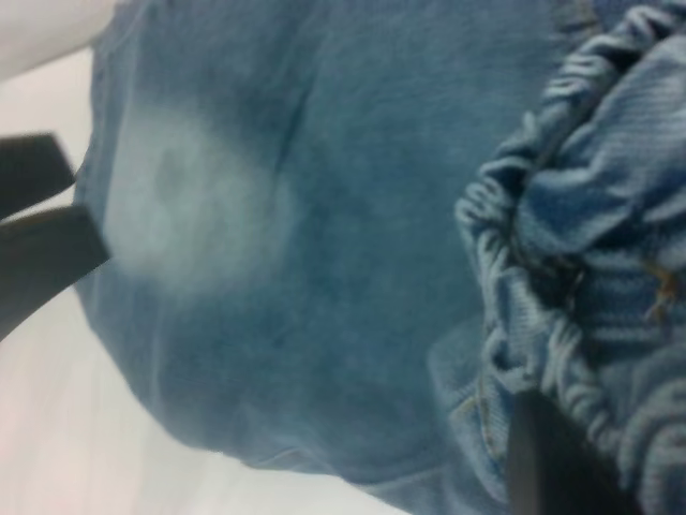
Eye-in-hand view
what depth is the spot at pixel (35, 119) at
Answer in cm.
=> 65.1cm
Find the real distance, not the image one, between the spot at pixel (117, 393) and the spot at pixel (23, 379). Answer in cm.
=> 21.7cm
How far apart, point to point, are the spot at pixel (46, 107) and the spot at pixel (95, 409) (cm)?
=> 29.7cm
Is the camera closer to the spot at pixel (46, 107) than to the spot at pixel (95, 409)? Write 1 for yes and 0 for no.
=> 0
What distance is the spot at pixel (75, 123) from the camera at (cm)?
=> 57.1cm
What's the camera's distance to the spot at pixel (23, 379) (cm)?
=> 65.3cm
